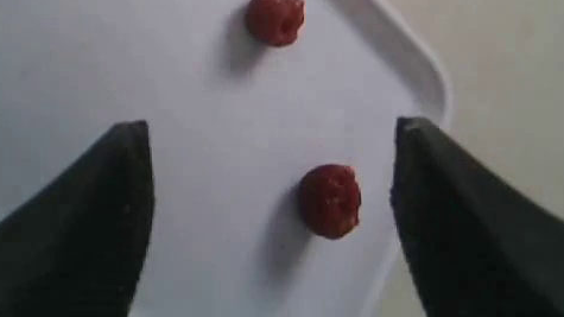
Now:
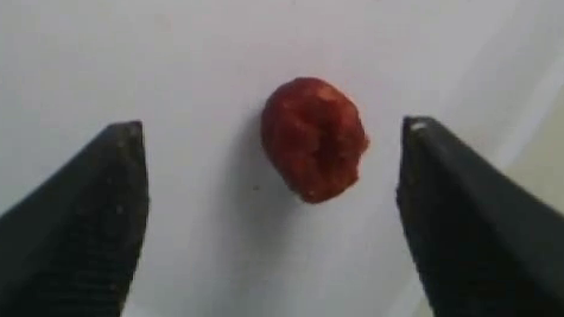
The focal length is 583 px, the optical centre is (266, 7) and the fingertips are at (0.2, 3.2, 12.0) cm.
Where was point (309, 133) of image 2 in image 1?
[341, 190]
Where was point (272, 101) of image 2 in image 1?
[309, 176]
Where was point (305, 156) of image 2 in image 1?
[339, 204]
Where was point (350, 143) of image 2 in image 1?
[357, 199]
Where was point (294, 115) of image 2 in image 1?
[332, 180]
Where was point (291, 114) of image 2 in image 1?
[330, 179]
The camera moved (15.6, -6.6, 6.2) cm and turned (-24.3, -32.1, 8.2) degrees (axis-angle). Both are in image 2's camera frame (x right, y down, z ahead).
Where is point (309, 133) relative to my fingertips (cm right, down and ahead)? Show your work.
In image 1: (341, 190)
Lens distortion: small
Corrected for the turn = (341, 190) rotated by (24.3, 32.1, -8.2) degrees = (752, -99)
Parallax in x = 752 - 309 = 443 px
Pixels from centre = 752 - 266 = 486 px
Depth = (focal length * move right - pixels from centre * move ahead) / parallax = (583 * 15.6 - 486 * 6.2) / 443 = (9094.8 - 3013.2) / 443 = 6081.6 / 443 = 13.7 cm
Right of the camera = (x - centre x) * depth / focal length = (309 - 266) * 13.7 / 583 = 1.0 cm
Down from the camera = (y - centre y) * depth / focal length = (133 - 7) * 13.7 / 583 = 3.0 cm
Offset = (right, down, depth) - fingertips = (1.0, 3.0, 13.7) - (0.2, 3.2, 12.0) = (0.8, -0.2, 1.7) cm
Is that point where the fingertips would close? no
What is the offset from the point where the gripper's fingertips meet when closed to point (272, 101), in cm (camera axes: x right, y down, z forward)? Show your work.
In image 1: (309, 176)
Lens distortion: small
Corrected for the turn = (309, 176) rotated by (24.3, 32.1, -8.2) degrees = (702, -111)
Parallax in x = 702 - 272 = 430 px
Pixels from centre = 702 - 266 = 436 px
Depth = (focal length * move right - pixels from centre * move ahead) / parallax = (583 * 15.6 - 436 * 6.2) / 430 = (9094.8 - 2703.2) / 430 = 6391.6 / 430 = 14.9 cm
Right of the camera = (x - centre x) * depth / focal length = (272 - 266) * 14.9 / 583 = 0.2 cm
Down from the camera = (y - centre y) * depth / focal length = (101 - 7) * 14.9 / 583 = 2.4 cm
Offset = (right, down, depth) - fingertips = (0.2, 2.4, 14.9) - (0.2, 3.2, 12.0) = (0.0, -0.8, 2.9) cm
Is that point where the fingertips would close? no
